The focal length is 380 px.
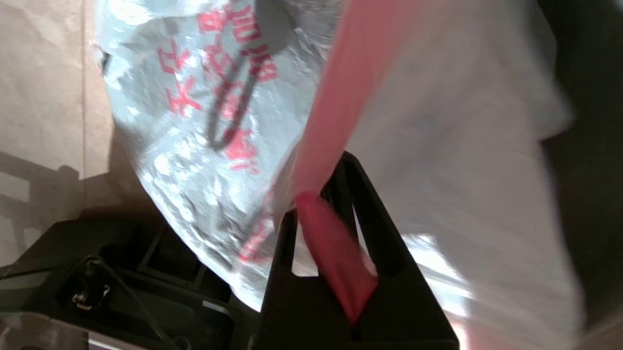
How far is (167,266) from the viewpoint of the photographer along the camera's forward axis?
1.707 ft

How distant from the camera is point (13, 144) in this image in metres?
0.605

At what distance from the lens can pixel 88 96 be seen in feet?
1.727

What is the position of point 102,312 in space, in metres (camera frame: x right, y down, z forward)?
(-0.240, 0.158, 0.424)

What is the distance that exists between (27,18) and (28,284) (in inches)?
12.97

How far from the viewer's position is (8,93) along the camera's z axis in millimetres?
541

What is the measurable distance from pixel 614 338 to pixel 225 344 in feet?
2.253

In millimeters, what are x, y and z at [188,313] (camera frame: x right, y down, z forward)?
(-151, 168, 457)

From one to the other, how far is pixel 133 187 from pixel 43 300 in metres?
0.251

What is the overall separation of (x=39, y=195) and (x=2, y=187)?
7.3 cm

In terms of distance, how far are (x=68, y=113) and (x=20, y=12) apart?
0.479ft

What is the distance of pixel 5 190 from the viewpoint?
0.683 metres

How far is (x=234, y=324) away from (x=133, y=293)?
0.129 m

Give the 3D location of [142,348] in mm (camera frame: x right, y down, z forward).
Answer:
(-184, 188, 404)

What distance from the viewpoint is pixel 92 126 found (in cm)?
55.9

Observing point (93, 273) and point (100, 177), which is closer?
point (93, 273)

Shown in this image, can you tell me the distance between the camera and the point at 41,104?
1.791ft

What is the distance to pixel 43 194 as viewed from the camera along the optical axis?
2.221ft

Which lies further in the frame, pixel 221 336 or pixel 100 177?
pixel 100 177

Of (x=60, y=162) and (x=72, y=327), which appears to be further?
(x=60, y=162)

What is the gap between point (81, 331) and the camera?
402 millimetres
